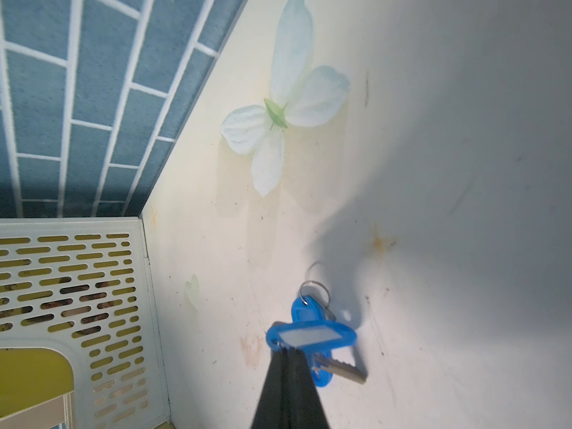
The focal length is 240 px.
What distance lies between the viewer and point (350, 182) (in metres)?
0.129

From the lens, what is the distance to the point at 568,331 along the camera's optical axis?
2.99 inches

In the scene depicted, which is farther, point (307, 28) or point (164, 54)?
point (164, 54)

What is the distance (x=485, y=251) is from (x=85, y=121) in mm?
351

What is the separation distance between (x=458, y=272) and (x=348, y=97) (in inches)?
3.67

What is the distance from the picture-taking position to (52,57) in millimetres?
200

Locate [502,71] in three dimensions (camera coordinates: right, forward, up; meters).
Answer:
(0.077, 0.089, 0.048)

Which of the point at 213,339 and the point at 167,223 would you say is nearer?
the point at 213,339

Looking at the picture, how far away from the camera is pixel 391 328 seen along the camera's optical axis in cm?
11.3

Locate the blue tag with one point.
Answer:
(311,335)

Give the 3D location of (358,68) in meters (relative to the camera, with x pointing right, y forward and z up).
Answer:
(0.037, 0.127, 0.070)

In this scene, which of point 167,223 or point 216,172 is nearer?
point 216,172

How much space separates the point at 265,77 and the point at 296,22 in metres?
0.036

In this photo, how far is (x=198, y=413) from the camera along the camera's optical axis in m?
0.249

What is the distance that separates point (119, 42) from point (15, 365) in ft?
1.013

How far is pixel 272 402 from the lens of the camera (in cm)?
6.6

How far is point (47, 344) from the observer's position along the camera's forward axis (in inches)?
10.00

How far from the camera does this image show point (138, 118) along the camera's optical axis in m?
0.277
